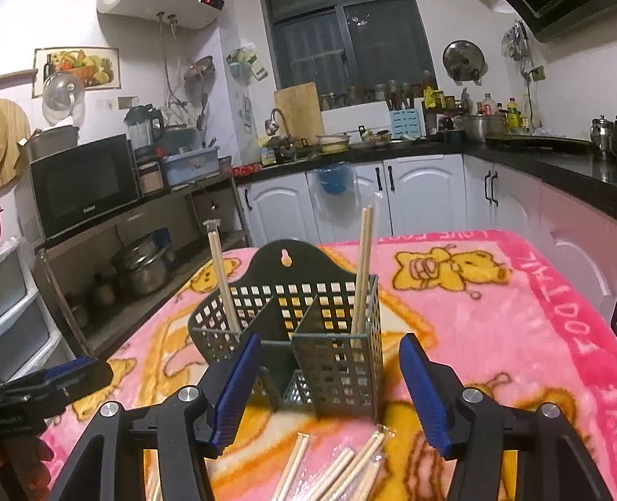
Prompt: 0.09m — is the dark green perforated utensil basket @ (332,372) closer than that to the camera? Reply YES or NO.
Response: NO

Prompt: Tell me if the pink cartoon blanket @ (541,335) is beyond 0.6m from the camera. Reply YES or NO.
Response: NO

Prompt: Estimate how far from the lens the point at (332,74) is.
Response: The camera depth at the point at (332,74) is 1.862m.

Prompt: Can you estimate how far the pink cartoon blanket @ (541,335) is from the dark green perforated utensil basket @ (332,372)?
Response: distance from the dark green perforated utensil basket @ (332,372) to the pink cartoon blanket @ (541,335) is roughly 0.270m

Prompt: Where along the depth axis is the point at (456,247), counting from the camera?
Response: Measured from the camera, the point at (456,247) is 0.540m away.

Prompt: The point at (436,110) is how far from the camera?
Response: In this image, the depth of the point at (436,110) is roughly 1.531m.

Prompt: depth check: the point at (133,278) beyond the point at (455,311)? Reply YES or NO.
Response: YES

